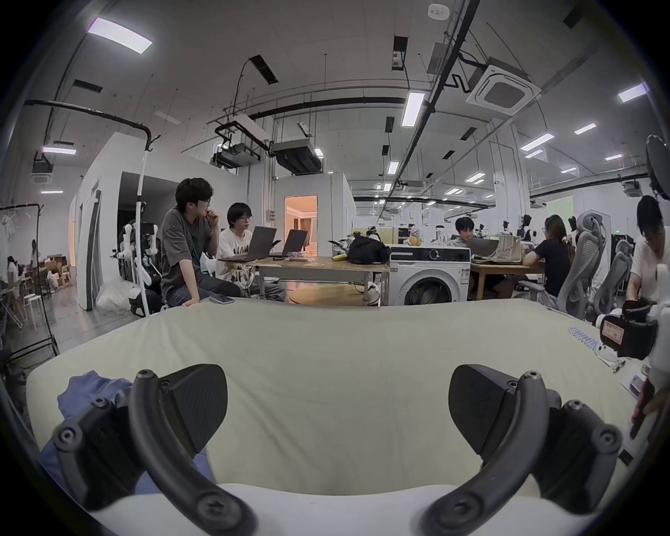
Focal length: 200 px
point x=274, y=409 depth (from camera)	12in
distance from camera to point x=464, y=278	47in
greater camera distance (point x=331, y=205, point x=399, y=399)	point x=331, y=205
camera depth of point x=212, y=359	17in
